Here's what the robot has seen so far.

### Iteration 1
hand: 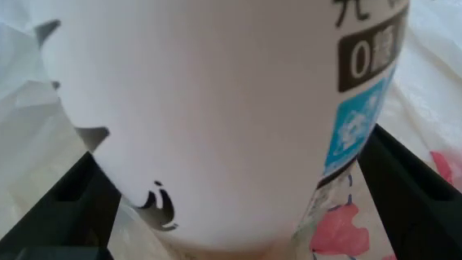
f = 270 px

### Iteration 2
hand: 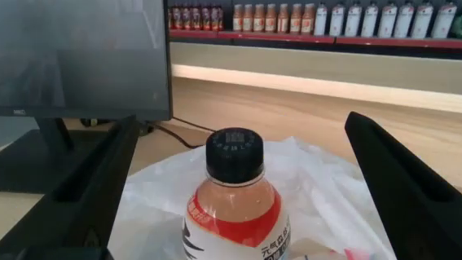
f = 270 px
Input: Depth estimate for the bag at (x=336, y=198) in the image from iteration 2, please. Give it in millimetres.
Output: 229
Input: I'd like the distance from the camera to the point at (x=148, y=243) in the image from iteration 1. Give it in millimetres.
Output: 159
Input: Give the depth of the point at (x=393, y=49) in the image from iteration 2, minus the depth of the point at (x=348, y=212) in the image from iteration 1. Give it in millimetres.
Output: 1292
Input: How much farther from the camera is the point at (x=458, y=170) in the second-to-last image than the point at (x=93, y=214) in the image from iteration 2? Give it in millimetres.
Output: 51
